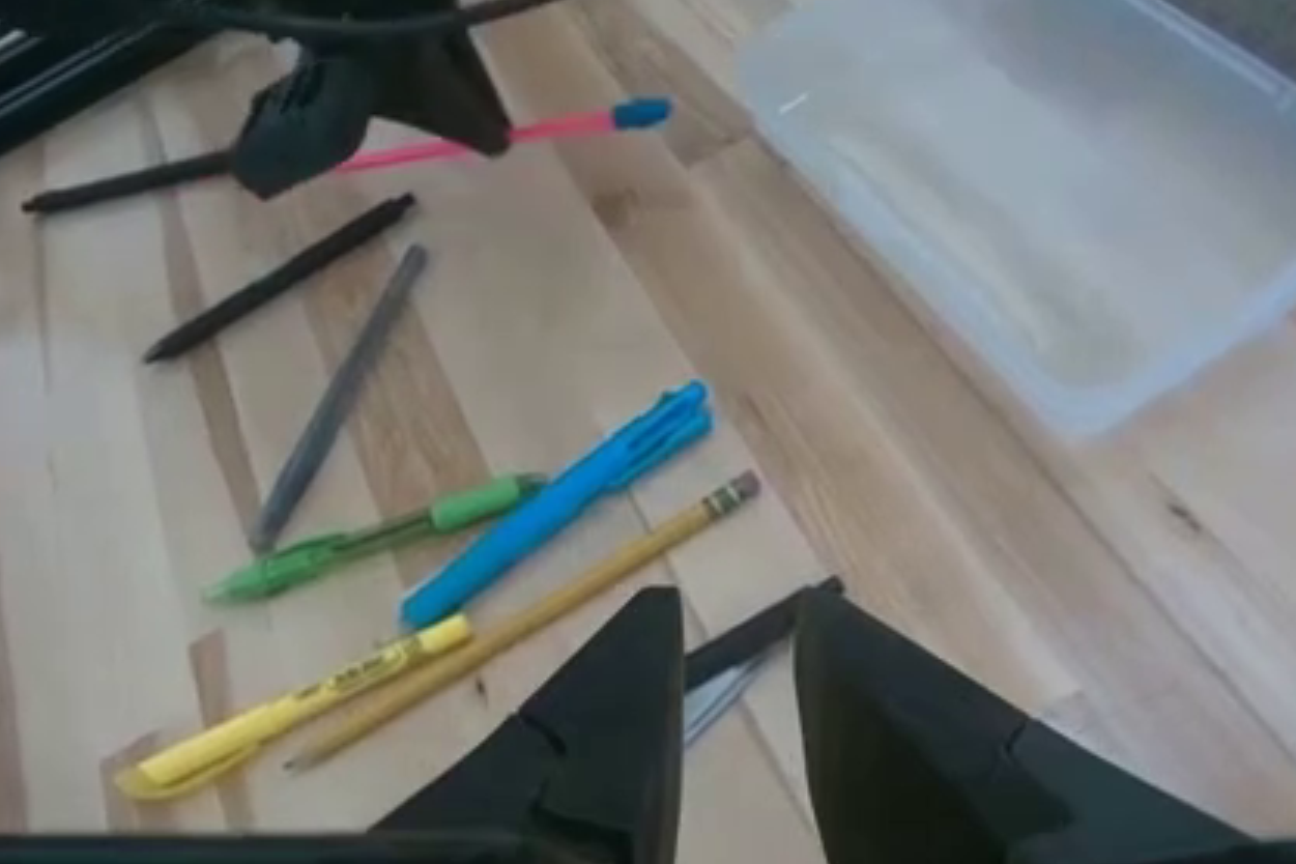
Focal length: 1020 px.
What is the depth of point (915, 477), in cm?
34.2
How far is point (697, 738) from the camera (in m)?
0.318
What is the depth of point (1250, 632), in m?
0.290
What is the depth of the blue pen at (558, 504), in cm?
36.4
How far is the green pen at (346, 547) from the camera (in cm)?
40.6
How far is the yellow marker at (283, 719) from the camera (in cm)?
36.4
